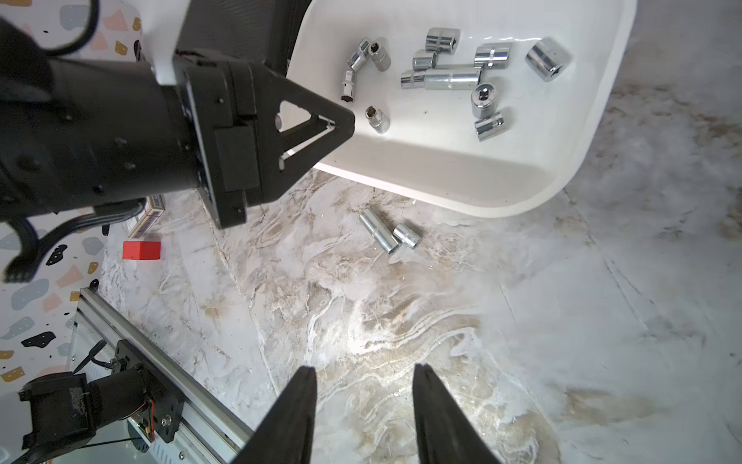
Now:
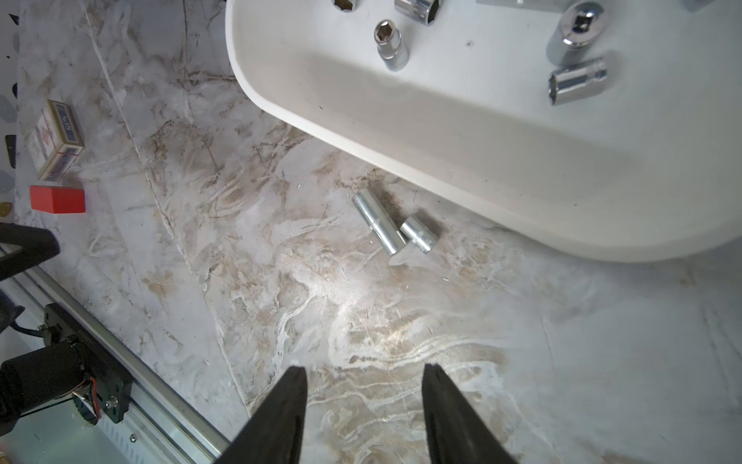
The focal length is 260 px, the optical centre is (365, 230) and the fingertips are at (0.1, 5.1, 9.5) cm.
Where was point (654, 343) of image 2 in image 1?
[580, 292]
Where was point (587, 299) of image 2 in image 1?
[528, 266]
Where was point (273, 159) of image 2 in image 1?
[303, 200]
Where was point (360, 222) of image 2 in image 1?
[367, 235]
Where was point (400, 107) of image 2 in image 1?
[387, 154]
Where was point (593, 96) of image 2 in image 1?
[502, 133]
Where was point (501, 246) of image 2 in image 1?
[464, 237]
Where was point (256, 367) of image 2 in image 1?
[290, 367]
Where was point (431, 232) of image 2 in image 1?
[414, 233]
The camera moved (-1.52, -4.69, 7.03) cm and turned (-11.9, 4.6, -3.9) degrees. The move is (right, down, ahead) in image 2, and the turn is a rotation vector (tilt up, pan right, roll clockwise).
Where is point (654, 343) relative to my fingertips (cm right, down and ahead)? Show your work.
Same point in image 1: (580, 292)
Lens distortion: small
Corrected for the turn = (580, 292) rotated by (11.9, -4.6, 3.9) degrees = (539, 247)
Disparity in x = 539 - 654 = -115 px
Pixels from centre = 539 - 365 = 174 px
Depth = (focal length · move right - pixels from centre · move ahead) / disparity = (260 · (-1.52) - 174 · 7.03) / (-115) = (-395.2 - 1223.22) / (-115) = -1618.42 / (-115) = 14.1 cm
Right of the camera ≈ 15.7 cm
Down from the camera ≈ 5.7 cm
From the fingertips = (right, down, depth) - fingertips = (15.7, 5.7, 14.1) - (0.1, 5.1, 9.5) = (15.6, 0.6, 4.6) cm
Is that point where the fingertips would close? no
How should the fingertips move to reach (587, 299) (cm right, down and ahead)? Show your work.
Same point in image 1: (528, 266)
Lens distortion: small
Corrected for the turn = (528, 266) rotated by (11.9, -4.6, 3.9) degrees = (498, 221)
Disparity in x = 498 - 587 = -89 px
Pixels from centre = 498 - 365 = 133 px
Depth = (focal length · move right - pixels from centre · move ahead) / disparity = (260 · (-1.52) - 133 · 7.03) / (-89) = (-395.2 - 934.99) / (-89) = -1330.19 / (-89) = 14.9 cm
Right of the camera ≈ 12.7 cm
Down from the camera ≈ 3.7 cm
From the fingertips = (right, down, depth) - fingertips = (12.7, 3.7, 14.9) - (0.1, 5.1, 9.5) = (12.6, -1.4, 5.4) cm
Is that point where the fingertips would close? no
